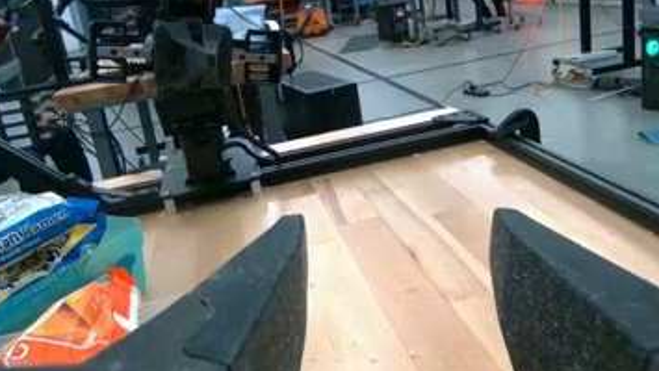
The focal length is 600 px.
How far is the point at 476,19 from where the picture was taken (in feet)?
18.969

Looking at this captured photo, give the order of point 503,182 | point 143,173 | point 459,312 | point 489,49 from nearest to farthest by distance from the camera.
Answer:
point 459,312
point 503,182
point 143,173
point 489,49

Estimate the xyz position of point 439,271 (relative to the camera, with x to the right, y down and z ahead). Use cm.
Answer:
(9.6, 7.5, 53.1)

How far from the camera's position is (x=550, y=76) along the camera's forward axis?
14.495 feet

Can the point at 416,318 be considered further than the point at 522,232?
Yes

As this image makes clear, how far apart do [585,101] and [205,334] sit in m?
4.338

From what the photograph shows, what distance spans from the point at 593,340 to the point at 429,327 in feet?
1.304

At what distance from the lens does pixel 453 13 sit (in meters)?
5.516

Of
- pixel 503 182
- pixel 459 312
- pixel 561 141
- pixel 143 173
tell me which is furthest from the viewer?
pixel 561 141

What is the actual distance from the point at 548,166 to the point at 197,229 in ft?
1.327

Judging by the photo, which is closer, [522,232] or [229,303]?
[229,303]

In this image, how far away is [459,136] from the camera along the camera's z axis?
821 millimetres

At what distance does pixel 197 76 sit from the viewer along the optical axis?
22.74 inches

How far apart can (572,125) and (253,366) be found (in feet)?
12.589

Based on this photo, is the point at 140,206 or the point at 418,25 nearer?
the point at 140,206

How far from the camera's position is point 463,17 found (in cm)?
572.7

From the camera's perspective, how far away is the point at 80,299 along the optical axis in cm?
36.7

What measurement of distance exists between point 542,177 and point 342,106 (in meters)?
1.822

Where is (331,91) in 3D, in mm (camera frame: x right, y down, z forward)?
(8, -380, 2421)

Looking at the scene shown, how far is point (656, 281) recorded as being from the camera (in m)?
0.458

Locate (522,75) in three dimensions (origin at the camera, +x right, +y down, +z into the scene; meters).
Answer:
(1.433, -0.821, 4.420)

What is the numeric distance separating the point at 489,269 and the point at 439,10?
5516 millimetres

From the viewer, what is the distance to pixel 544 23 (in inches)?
217.64
